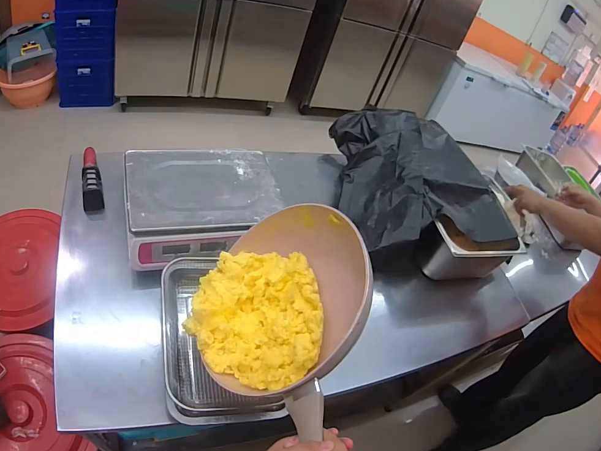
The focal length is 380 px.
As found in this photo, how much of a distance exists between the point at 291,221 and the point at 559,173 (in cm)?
170.7

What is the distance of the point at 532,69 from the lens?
4067mm

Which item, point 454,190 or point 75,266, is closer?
point 75,266

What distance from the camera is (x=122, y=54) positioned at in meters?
2.023

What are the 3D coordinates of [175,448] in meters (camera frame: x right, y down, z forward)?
(-0.407, 0.773, 1.087)

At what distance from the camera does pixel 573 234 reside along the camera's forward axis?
3.058 ft

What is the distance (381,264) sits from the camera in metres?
0.927

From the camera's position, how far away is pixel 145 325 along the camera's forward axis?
63.0cm

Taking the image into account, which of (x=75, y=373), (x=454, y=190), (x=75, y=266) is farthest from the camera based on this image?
(x=454, y=190)

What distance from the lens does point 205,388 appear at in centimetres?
60.8

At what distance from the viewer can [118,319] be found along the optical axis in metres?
0.614

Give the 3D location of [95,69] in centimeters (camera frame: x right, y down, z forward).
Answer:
(-133.5, -105.5, 210.0)

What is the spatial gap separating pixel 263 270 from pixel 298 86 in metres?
2.272

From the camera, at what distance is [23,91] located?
6.607 ft

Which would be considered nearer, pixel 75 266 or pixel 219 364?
pixel 219 364

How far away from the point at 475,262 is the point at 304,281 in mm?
589

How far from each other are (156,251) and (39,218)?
35.36 inches

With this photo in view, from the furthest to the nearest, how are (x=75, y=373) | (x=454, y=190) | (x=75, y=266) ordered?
(x=454, y=190) > (x=75, y=266) > (x=75, y=373)

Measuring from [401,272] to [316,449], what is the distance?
2.151 ft

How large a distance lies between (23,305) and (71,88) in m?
1.827

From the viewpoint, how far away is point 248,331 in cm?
58.1

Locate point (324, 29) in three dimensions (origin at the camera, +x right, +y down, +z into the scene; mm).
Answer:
(190, -1310, 2300)
